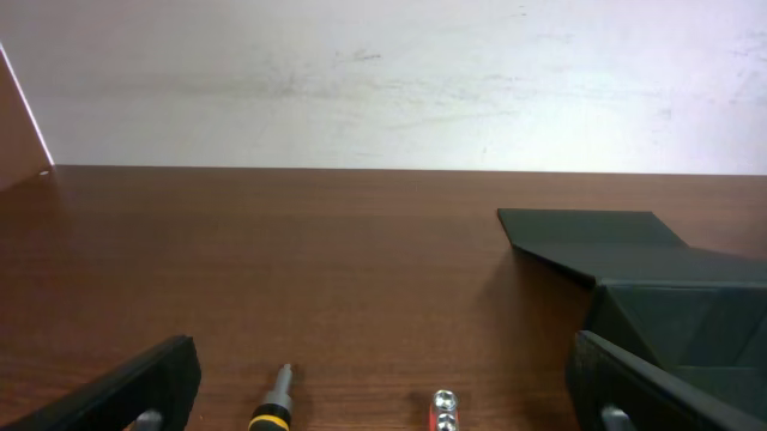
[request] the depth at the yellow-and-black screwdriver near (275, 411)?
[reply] 240 millimetres
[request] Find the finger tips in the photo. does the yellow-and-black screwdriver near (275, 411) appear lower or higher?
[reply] Lower
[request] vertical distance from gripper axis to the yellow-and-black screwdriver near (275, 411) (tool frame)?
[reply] Down by 142 millimetres
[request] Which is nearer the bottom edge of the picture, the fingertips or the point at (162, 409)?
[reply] The point at (162, 409)
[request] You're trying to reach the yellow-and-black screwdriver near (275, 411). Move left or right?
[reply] Left
